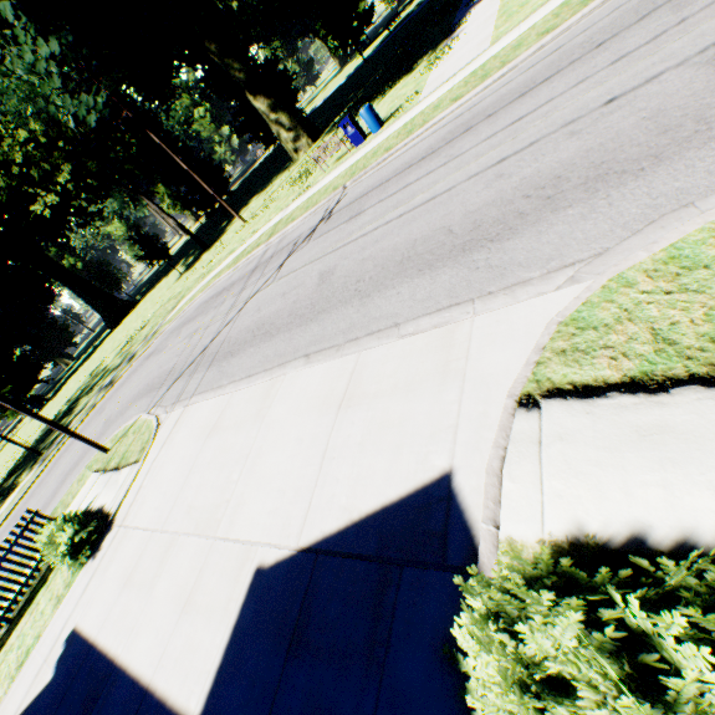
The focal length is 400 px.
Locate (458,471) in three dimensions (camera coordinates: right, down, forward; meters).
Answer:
(1.02, 1.16, 4.07)

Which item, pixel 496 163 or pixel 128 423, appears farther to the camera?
pixel 128 423

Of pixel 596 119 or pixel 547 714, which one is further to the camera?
pixel 596 119

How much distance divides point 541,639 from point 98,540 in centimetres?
1086

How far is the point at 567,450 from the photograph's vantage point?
342 centimetres

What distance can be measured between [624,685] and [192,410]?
10.5 meters

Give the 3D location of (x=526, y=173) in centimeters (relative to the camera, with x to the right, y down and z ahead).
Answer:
(289, -316, 675)

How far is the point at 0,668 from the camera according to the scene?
9.01 metres

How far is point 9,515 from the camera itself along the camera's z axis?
19835 mm

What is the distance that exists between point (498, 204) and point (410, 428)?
4.33 m

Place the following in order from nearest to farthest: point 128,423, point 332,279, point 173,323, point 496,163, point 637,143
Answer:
point 637,143, point 496,163, point 332,279, point 128,423, point 173,323

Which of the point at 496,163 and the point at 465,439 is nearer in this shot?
the point at 465,439

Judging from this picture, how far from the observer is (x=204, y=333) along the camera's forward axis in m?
15.6

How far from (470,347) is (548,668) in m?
3.37

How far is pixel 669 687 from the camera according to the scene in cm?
195

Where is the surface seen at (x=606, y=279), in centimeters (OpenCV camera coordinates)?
(264, -84, 422)

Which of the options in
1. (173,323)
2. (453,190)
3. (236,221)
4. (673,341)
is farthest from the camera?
(236,221)

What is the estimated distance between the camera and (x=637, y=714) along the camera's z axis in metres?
1.90

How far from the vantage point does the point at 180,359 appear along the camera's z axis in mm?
15597

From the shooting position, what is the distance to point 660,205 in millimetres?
4423

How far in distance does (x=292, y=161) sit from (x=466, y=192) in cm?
2740

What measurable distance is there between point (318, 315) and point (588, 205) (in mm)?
5594

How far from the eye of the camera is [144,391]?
53.8 feet
